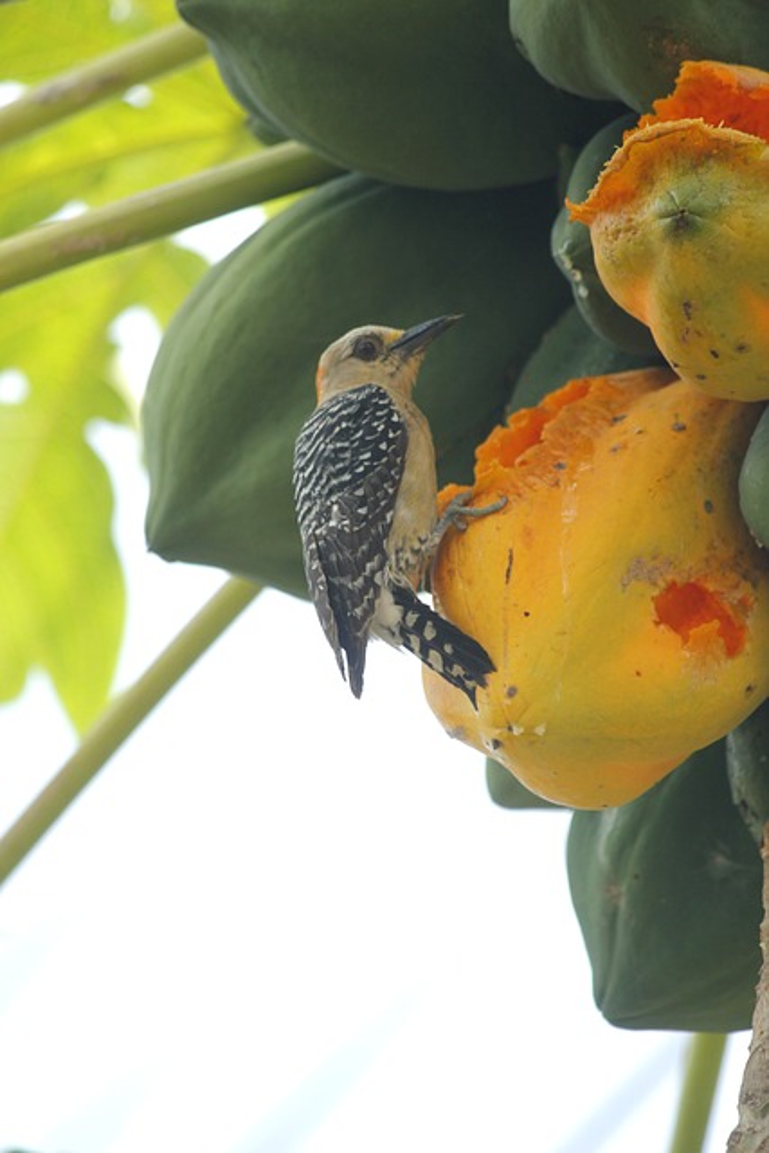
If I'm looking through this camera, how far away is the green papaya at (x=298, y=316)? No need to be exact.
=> 1038 mm.
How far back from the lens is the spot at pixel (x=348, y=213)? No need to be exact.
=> 1053 mm.
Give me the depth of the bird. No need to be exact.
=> 1135 mm.
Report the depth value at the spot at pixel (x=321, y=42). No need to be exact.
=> 994 mm.
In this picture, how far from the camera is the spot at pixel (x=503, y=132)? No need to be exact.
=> 1002 mm.
